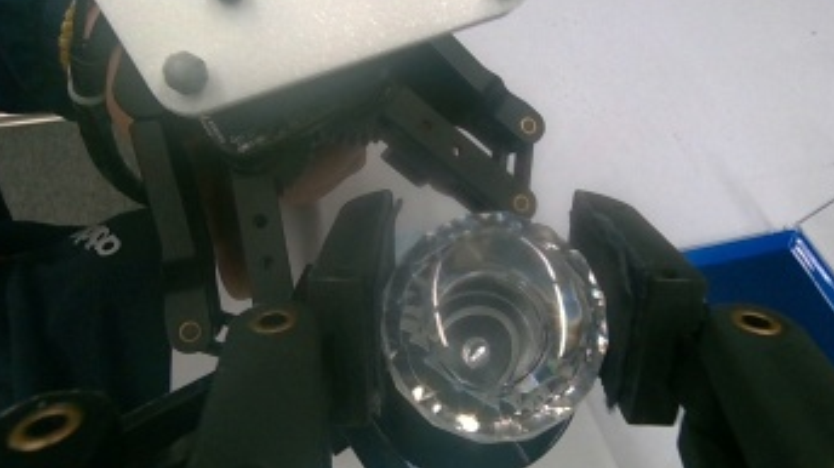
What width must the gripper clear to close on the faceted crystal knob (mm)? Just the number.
34
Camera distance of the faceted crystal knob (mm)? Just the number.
81
